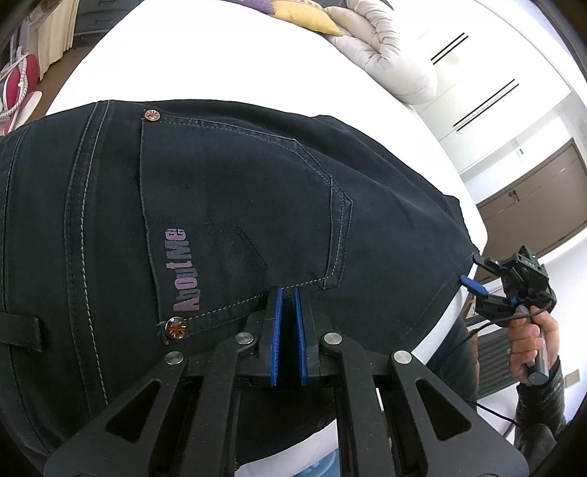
**Is the camera more than 90cm away from the spot at (x=343, y=112)?**
No.

**Distance of the spot at (x=379, y=68) from the lens? Report lengths in cm.**
81.1cm.

**Of the spot at (x=369, y=66) and the spot at (x=132, y=77), which sits deeper in the scene?**
The spot at (x=369, y=66).

**Find the depth of the spot at (x=392, y=126). Report lengths in cm.**
55.7cm.

**Along the viewing direction, how far away is the spot at (x=410, y=70)? Report lengths in cm.**
72.6cm.

**Is it more than 200cm from the camera to the spot at (x=449, y=184)?**
No.

